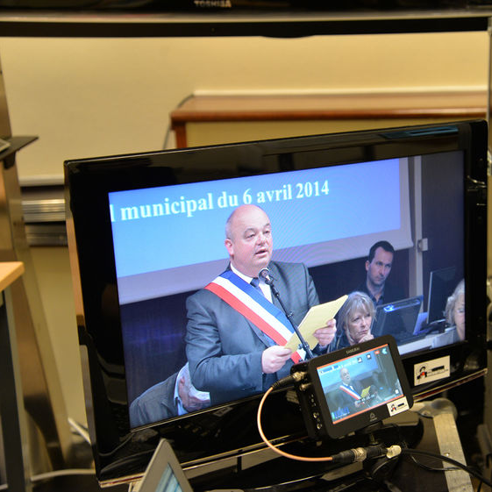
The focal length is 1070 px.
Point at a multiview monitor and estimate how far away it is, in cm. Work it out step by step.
Pixel: (311, 258)
Opposite edges: (83, 345), (483, 191)
Span in pixels = sqrt((483 - 83)**2 + (345 - 191)**2) = 429 px
Physical span ~ 56.0 cm
Distance from the camera = focal length * physical span / span in pixels = 1070 * 56.0 / 429 = 139.7 cm
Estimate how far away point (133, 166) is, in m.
1.295
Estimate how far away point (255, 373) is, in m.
1.421
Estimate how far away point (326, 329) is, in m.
1.462
